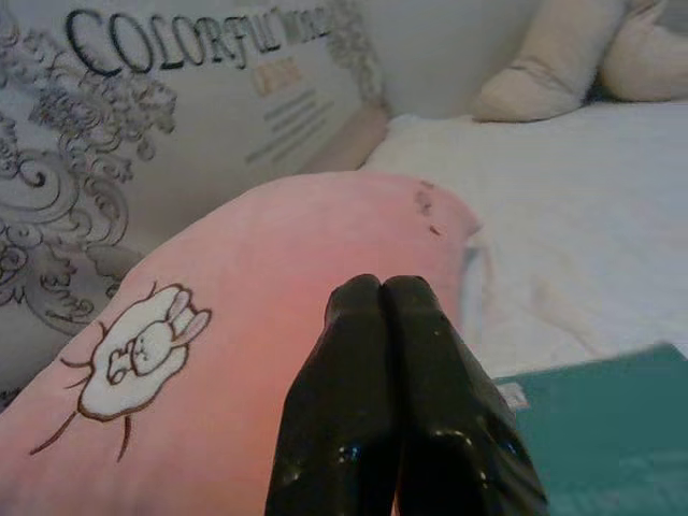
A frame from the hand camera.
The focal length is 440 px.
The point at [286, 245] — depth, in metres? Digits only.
0.295
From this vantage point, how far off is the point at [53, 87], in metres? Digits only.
0.370
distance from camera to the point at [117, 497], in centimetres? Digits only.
20.2
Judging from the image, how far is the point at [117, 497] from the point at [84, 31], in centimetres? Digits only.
40.3
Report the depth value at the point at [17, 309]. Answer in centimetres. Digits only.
32.2
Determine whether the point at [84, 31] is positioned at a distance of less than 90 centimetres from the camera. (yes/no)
Yes.
